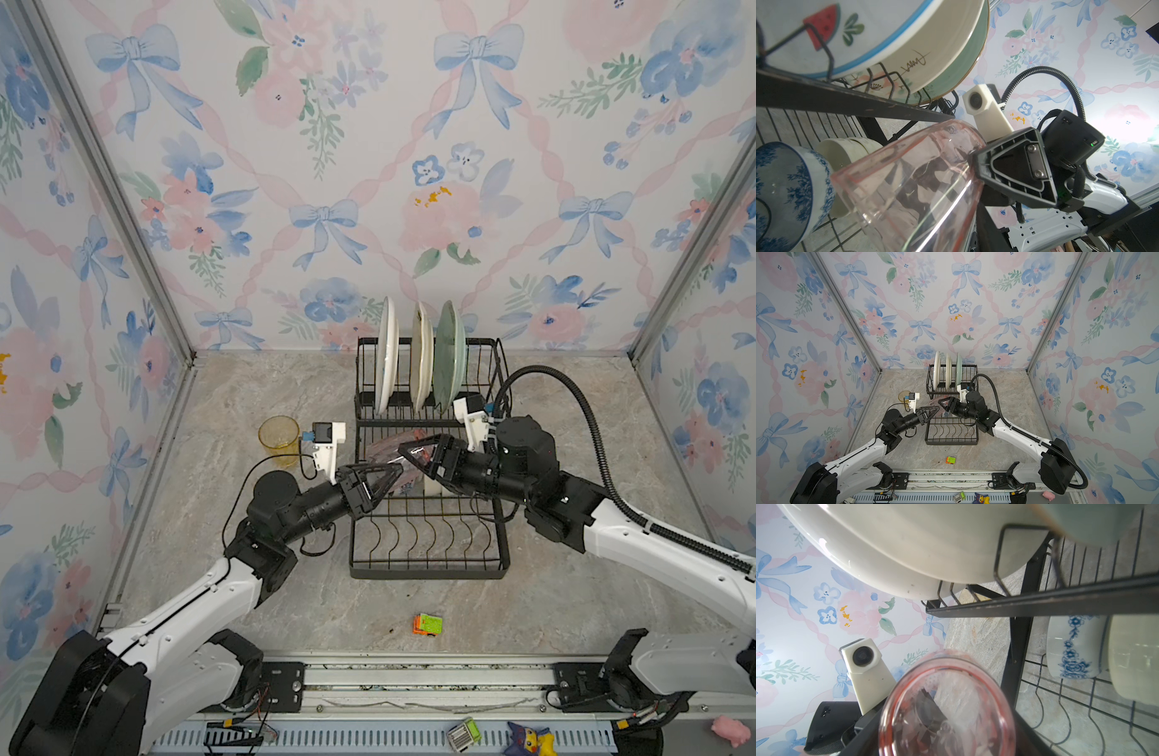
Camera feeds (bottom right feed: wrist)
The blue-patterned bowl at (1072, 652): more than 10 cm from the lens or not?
yes
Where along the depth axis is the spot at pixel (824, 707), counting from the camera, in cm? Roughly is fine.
20
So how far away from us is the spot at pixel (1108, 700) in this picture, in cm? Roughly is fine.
19
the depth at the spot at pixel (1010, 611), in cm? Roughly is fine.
7
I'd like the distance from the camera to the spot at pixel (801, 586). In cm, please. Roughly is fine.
47
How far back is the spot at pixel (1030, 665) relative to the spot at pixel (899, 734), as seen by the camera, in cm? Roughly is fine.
23
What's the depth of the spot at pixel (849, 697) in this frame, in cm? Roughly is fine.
56
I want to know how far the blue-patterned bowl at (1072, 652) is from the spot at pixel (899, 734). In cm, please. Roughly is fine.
18
